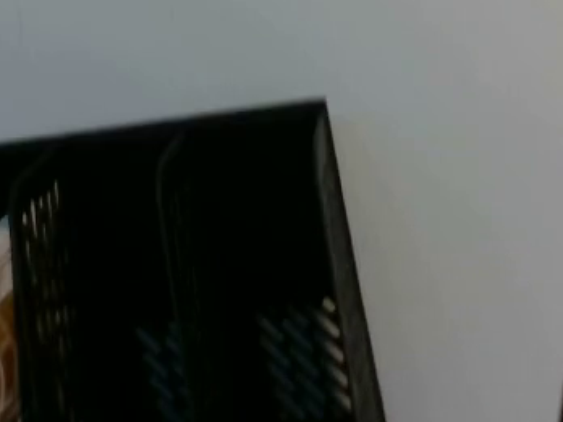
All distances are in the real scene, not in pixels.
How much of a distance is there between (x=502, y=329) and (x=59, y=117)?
299 millimetres

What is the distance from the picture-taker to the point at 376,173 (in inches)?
22.93

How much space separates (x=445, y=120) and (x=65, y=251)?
231mm

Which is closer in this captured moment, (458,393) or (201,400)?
(201,400)

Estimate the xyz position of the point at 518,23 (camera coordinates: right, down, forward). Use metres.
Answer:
(0.132, -0.105, 0.552)

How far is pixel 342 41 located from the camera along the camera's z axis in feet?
1.826

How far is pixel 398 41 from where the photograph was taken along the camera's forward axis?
1.825 ft

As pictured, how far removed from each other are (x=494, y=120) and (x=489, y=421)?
0.198 meters

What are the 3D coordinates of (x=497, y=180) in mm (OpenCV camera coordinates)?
(127, -18, 583)

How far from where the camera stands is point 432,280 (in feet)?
1.986

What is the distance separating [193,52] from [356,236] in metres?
0.148

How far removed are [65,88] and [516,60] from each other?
260 mm

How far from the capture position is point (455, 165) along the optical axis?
0.580 meters

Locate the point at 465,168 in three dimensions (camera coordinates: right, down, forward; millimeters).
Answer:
(108, -25, 581)

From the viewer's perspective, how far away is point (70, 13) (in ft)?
1.819

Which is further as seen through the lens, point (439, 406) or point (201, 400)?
point (439, 406)

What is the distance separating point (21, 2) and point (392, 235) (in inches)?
10.12

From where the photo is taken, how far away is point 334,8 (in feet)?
1.807

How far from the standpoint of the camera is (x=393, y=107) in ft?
1.866

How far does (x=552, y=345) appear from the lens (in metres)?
0.618
